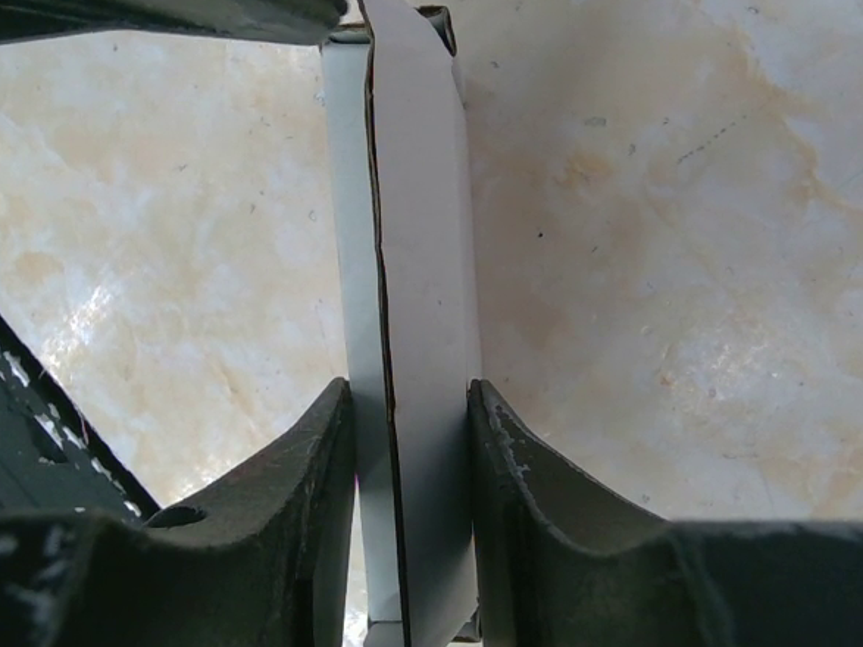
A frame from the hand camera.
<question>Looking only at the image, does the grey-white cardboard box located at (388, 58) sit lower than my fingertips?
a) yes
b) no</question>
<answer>b) no</answer>
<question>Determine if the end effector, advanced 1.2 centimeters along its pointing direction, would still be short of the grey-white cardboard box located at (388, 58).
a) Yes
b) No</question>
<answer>a) Yes</answer>
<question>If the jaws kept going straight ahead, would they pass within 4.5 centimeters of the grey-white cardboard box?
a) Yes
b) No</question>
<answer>b) No</answer>
